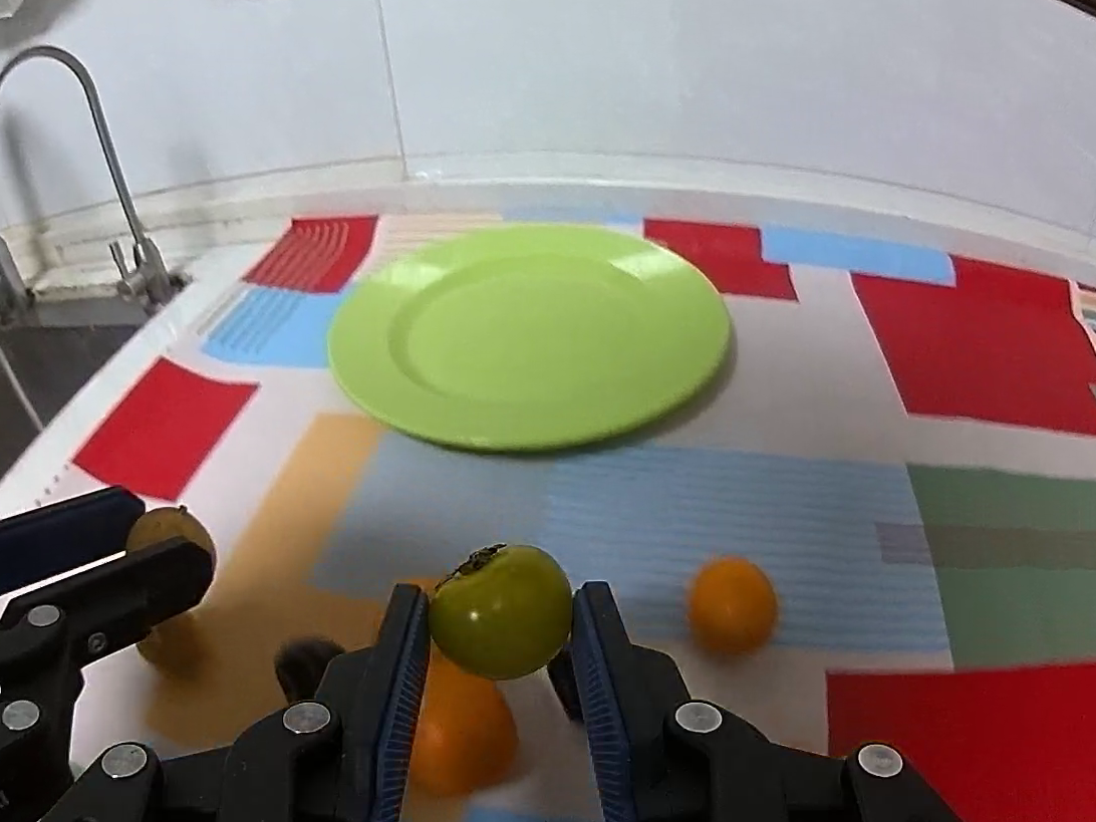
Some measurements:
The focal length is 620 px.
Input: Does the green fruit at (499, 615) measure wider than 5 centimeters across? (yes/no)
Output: No.
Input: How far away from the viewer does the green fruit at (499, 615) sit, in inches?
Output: 4 inches from the camera.
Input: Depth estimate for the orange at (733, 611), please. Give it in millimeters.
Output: Approximately 180 millimeters.
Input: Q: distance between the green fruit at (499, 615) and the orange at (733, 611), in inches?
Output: Somewhere around 4 inches.
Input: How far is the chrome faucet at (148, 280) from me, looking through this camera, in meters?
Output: The chrome faucet at (148, 280) sits about 0.46 meters away.
